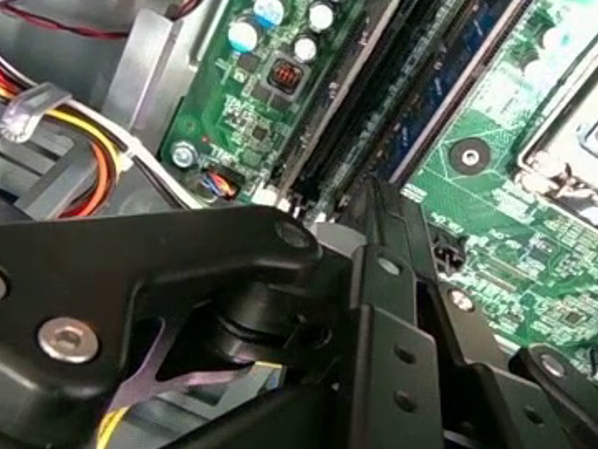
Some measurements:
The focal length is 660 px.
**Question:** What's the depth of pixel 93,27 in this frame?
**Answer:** around 20.2 centimeters

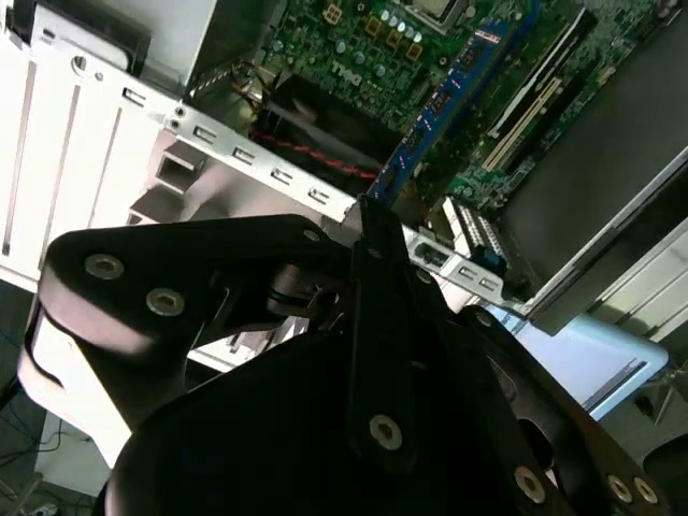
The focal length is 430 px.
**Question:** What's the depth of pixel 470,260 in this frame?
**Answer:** around 24.7 centimeters

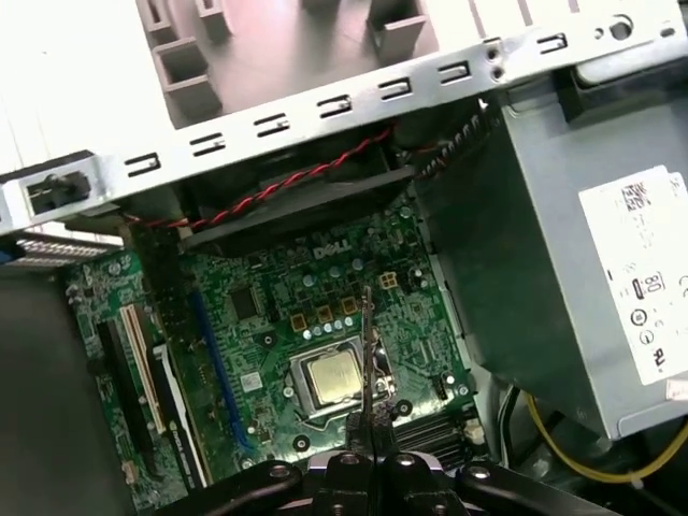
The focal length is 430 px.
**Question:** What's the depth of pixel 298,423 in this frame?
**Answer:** around 29.3 centimeters

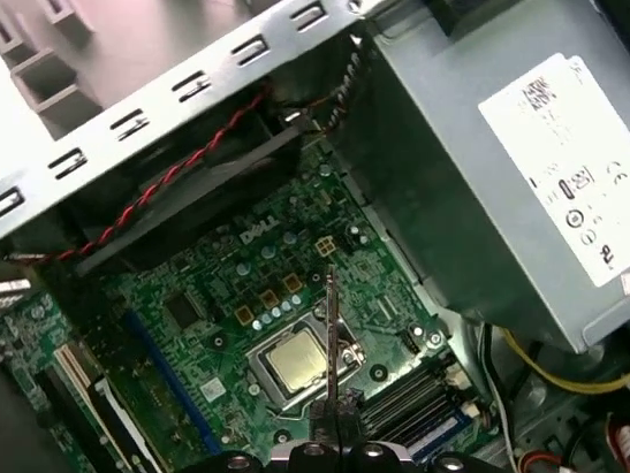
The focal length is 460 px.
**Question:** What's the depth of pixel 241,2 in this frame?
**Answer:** around 31.1 centimeters

